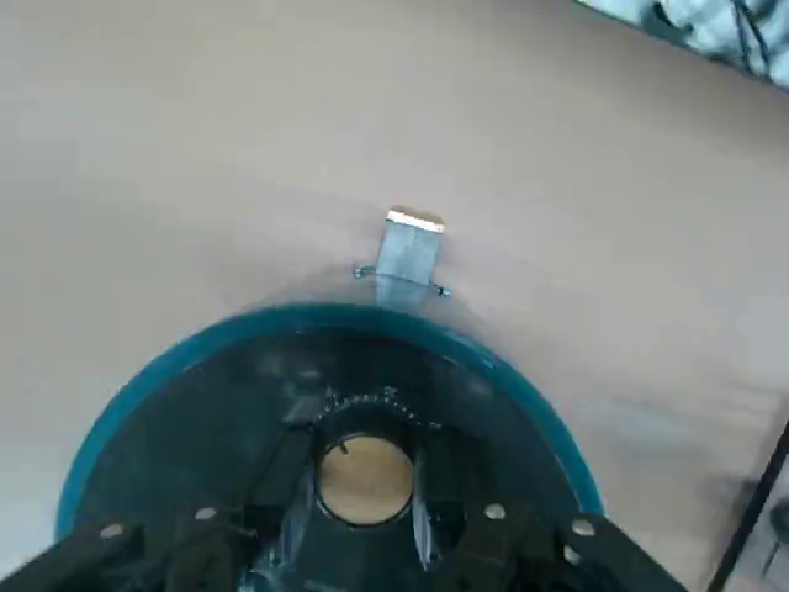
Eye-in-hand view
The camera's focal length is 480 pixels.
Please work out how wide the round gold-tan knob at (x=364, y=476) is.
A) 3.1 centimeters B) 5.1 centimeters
A
